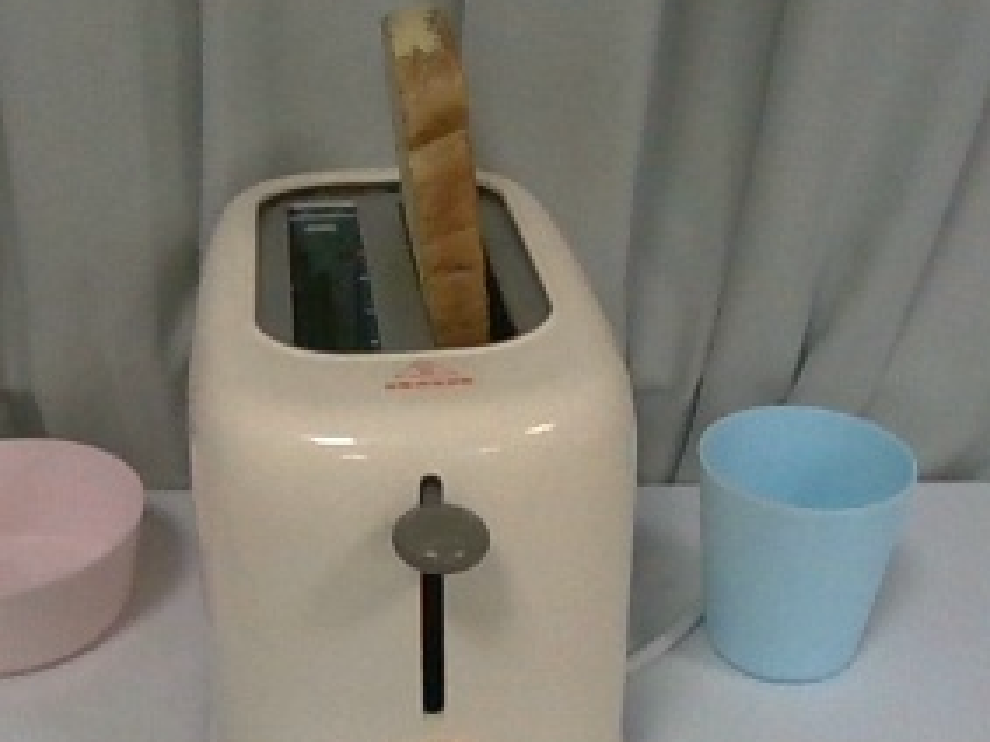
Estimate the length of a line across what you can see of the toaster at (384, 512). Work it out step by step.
True size ≈ 12.0 cm
Endpoints: (197, 512), (631, 512)
Size in the image = 631 - 197 = 434 px
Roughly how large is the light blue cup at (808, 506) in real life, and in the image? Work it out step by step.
True size ≈ 10.3 cm
Endpoints: (808, 407), (808, 680)
Size in the image = 680 - 407 = 273 px
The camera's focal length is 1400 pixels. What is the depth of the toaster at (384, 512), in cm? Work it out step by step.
Depth = focal length · true size / size in the image = 1400 · 12.0 / 434 = 38.7 cm
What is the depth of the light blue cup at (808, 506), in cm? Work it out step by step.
Depth = focal length · true size / size in the image = 1400 · 10.3 / 273 = 52.8 cm
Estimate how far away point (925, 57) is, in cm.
50.0
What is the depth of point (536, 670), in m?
0.392
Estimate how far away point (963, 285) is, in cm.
56.5
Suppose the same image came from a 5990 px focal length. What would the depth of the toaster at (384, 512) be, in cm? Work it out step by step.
Depth = focal length · true size / size in the image = 5990 · 12.0 / 434 = 165.6 cm
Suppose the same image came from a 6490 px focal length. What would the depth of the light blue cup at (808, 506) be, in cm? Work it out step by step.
Depth = focal length · true size / size in the image = 6490 · 10.3 / 273 = 244.9 cm
